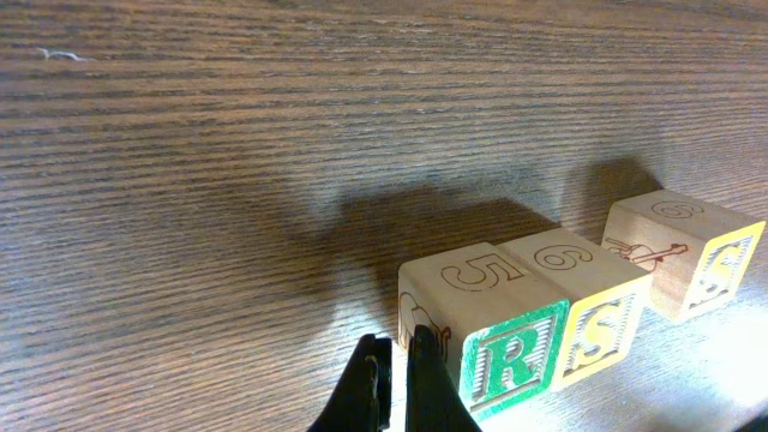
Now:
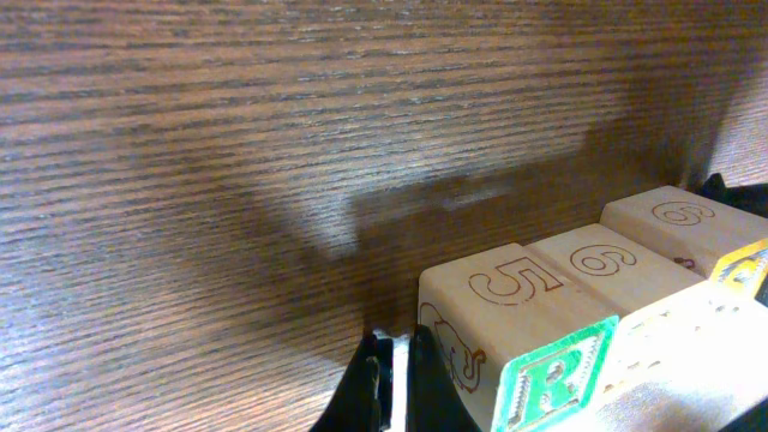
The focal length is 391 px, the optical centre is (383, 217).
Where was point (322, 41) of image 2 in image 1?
[350, 60]
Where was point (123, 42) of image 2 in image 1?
[202, 55]
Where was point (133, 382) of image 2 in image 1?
[176, 338]
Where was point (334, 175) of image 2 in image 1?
[353, 169]
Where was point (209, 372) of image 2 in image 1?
[238, 336]
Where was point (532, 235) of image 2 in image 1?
[518, 234]
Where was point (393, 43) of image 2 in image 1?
[405, 65]
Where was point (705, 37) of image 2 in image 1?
[662, 71]
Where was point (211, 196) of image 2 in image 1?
[255, 179]
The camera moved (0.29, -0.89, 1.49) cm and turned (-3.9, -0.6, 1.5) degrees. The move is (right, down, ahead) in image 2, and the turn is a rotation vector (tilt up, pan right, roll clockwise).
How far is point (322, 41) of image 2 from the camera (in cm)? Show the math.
Match in image 1: (350, 60)
Lens distortion: small
With the camera's turn undone = (350, 60) rotated by (3.9, 0.6, -1.5) degrees = (349, 29)
Parallax in x = 349 - 322 = 27 px
Pixels from centre = 349 - 383 = -34 px
Depth = (focal length * move right - pixels from centre * move ahead) / parallax = (391 * 0.29 - (-34) * 1.49) / 27 = (113.39 - (-50.66)) / 27 = 164.05 / 27 = 6.1 cm
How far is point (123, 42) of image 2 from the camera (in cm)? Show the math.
Match in image 1: (202, 55)
Lens distortion: small
With the camera's turn undone = (202, 55) rotated by (3.9, 0.6, -1.5) degrees = (197, 29)
Parallax in x = 197 - 123 = 74 px
Pixels from centre = 197 - 383 = -186 px
Depth = (focal length * move right - pixels from centre * move ahead) / parallax = (391 * 0.29 - (-186) * 1.49) / 74 = (113.39 - (-277.14)) / 74 = 390.53 / 74 = 5.3 cm
